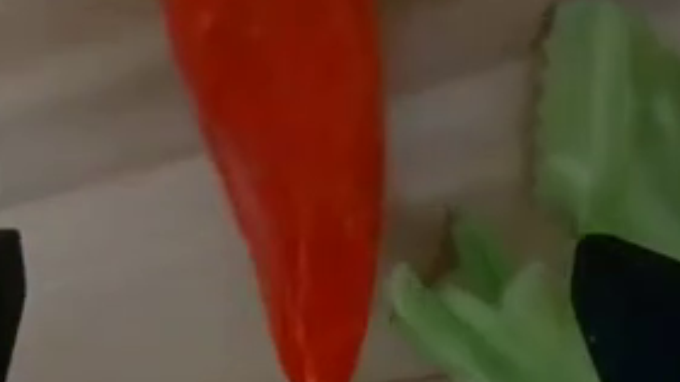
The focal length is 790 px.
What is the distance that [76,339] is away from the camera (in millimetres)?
150

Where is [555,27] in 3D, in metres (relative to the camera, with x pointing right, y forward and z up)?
(0.034, 0.127, 0.026)

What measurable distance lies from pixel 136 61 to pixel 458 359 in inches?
2.92

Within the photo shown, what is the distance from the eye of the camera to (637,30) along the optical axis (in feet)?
0.411

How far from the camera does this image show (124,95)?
0.426ft

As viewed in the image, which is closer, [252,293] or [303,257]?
[303,257]

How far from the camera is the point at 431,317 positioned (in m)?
0.137

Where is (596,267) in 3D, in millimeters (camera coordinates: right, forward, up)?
(33, 109, -10)

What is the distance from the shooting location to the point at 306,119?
0.113 meters

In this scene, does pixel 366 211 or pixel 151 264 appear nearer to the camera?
pixel 366 211

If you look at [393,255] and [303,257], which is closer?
[303,257]

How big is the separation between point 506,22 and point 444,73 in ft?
0.041

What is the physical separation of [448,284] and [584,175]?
0.095ft

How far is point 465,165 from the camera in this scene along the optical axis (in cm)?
13.7

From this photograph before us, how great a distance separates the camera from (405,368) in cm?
15.4

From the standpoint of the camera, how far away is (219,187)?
138 millimetres

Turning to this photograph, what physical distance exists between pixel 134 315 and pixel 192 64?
0.060 metres

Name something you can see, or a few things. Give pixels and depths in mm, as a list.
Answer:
- orange-red carrot [252, 10]: 106 mm
